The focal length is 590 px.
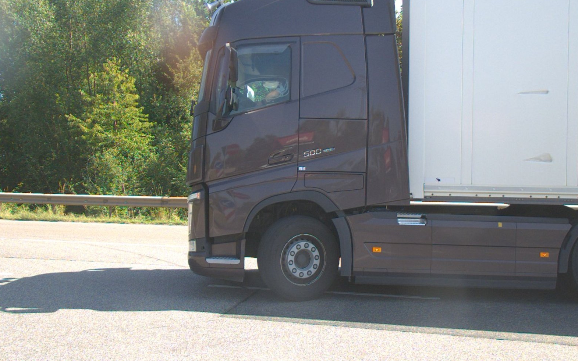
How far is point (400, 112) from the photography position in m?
7.12

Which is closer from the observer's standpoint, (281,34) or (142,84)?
(281,34)

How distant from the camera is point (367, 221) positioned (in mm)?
7089

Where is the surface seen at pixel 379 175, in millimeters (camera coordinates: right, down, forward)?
(1080, -52, 7099)

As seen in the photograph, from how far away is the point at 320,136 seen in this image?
7.14 meters

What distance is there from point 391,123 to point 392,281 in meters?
1.79

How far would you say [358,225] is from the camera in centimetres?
704

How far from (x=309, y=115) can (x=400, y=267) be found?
79.9 inches

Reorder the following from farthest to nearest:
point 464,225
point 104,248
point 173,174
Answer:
point 173,174, point 104,248, point 464,225

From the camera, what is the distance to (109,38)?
113ft

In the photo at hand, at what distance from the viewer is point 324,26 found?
7156mm

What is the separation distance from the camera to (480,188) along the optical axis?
23.6ft

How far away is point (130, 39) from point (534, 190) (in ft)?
94.8

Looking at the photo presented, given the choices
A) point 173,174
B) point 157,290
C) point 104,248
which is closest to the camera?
point 157,290

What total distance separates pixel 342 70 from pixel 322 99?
0.41m

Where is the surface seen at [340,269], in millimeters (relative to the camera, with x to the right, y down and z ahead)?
(628, 1027, 7204)

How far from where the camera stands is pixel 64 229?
1500 centimetres

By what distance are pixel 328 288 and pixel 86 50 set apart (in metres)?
34.3

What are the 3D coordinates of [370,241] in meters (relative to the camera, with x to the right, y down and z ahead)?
(0.97, 0.69, 7.07)

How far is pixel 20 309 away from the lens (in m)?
6.59

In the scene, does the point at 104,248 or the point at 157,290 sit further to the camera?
the point at 104,248

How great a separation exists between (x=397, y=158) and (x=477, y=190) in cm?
120

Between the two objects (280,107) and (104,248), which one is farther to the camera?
(104,248)
